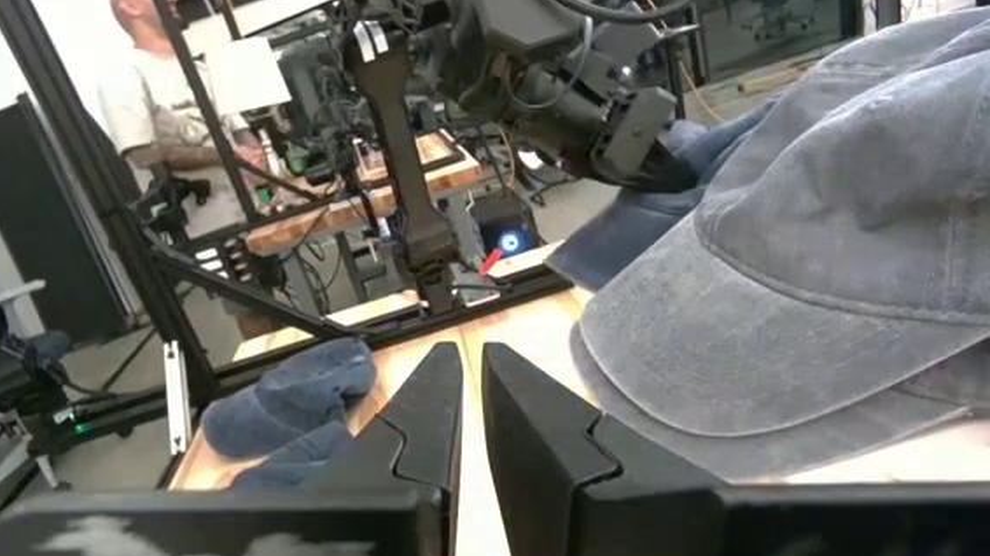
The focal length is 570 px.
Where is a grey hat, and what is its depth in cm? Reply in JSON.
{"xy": [808, 291], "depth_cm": 22.3}
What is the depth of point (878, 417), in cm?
21.8
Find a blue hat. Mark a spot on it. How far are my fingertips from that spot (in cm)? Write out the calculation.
Where the fingertips would meet: at (482, 375), depth ≈ 10.9 cm
Blue hat: at (322, 378), depth ≈ 63.4 cm
Ahead = object depth − fingertip depth = 63.4 − 10.9 = 52.5 cm
Right of the fingertips ≈ -12.8 cm
Down from the fingertips ≈ 9.3 cm
Distance = √(ahead² + right² + down²) = √(52.5² + (-12.8)² + 9.3²) = 54.8 cm
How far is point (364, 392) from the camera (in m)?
0.658
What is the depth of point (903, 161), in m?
0.200
